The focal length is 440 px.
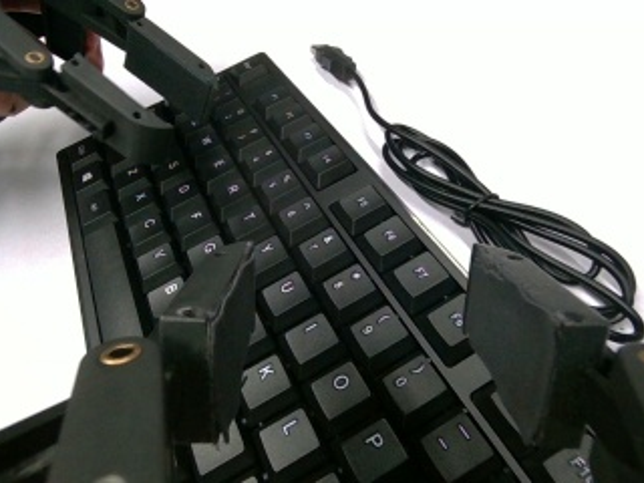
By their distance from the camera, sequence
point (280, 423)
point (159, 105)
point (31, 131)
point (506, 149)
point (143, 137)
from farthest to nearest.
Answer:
1. point (31, 131)
2. point (159, 105)
3. point (506, 149)
4. point (143, 137)
5. point (280, 423)

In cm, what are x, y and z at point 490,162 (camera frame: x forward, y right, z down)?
(19.7, 7.5, -3.6)

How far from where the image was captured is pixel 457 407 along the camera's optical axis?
0.121 m

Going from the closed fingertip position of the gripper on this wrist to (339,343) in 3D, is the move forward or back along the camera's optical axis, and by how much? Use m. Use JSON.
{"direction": "forward", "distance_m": 0.024}

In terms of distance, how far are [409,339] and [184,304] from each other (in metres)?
0.080

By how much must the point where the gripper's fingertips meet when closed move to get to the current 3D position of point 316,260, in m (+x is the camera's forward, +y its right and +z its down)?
(0.042, -0.009, 0.000)

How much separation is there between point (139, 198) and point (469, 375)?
0.154 m

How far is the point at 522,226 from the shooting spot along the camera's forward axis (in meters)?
0.163

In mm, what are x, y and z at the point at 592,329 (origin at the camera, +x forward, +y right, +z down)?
(66, 41, 13)

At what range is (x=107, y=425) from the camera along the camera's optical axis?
5.2cm

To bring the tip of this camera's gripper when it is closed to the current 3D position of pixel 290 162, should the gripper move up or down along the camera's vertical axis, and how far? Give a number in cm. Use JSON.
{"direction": "up", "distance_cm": 4.1}

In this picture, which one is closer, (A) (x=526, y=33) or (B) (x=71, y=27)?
(B) (x=71, y=27)

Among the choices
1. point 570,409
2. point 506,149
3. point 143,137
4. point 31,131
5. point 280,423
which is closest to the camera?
point 570,409

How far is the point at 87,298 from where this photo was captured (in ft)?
0.561

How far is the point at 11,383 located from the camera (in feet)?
0.560

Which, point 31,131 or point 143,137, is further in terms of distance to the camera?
point 31,131

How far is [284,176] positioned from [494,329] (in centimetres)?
11.7

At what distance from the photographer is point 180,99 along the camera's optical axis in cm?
20.6

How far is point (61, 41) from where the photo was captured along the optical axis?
20.9 centimetres

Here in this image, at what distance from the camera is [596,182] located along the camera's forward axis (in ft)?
0.593

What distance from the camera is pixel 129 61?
0.673ft

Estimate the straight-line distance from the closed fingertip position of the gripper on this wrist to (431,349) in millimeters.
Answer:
41

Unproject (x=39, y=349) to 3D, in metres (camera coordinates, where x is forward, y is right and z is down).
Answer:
(0.178, -0.117, 0.044)

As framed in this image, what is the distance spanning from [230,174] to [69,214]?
0.082 metres

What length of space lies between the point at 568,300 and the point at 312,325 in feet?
0.270

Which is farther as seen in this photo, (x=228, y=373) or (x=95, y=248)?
(x=95, y=248)

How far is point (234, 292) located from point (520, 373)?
2.07 inches
